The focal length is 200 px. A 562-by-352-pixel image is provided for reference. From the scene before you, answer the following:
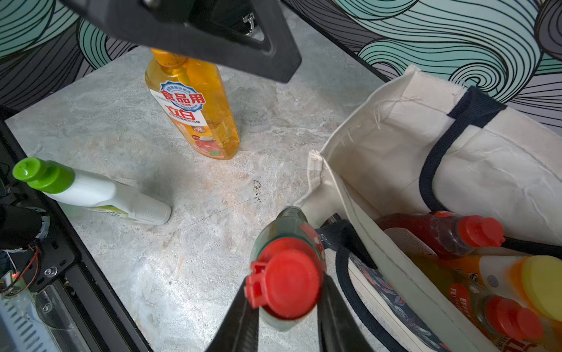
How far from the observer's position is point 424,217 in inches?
10.13

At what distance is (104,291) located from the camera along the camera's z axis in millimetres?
326

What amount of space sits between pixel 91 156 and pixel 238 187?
305 mm

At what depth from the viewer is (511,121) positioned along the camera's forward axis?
0.639 feet

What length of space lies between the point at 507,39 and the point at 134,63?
2.581ft

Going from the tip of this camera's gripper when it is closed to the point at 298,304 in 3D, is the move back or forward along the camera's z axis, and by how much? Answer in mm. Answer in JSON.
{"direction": "back", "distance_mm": 19}

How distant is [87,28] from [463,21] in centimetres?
81.3

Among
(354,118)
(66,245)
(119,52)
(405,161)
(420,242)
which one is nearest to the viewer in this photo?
(354,118)

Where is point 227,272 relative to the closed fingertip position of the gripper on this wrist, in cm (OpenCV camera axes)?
(-10.6, 11.2, 25.6)

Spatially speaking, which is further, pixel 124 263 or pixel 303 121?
pixel 303 121

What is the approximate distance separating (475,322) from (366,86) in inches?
18.90

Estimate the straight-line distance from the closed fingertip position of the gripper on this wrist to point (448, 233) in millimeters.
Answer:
228

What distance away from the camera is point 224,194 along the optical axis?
1.301 feet

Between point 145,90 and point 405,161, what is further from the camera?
point 145,90

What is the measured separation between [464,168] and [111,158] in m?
0.600

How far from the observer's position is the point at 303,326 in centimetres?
33.3

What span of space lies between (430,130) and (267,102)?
34.5cm

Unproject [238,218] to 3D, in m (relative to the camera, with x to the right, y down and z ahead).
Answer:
(-0.092, 0.079, 0.384)

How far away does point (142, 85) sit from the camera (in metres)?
0.465

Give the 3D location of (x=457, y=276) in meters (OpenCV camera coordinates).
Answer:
(0.210, 0.117, 0.242)

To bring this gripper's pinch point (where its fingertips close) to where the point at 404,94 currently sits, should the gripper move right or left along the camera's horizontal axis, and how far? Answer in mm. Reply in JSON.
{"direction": "right", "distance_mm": 129}

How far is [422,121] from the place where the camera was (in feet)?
0.761

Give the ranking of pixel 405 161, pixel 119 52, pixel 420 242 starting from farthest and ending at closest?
pixel 119 52 > pixel 405 161 > pixel 420 242

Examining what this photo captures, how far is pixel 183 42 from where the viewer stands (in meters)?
0.084

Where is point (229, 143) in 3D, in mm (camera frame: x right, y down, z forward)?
(-110, -54, 379)

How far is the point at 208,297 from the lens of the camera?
1.103 ft

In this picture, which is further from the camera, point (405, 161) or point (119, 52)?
point (119, 52)
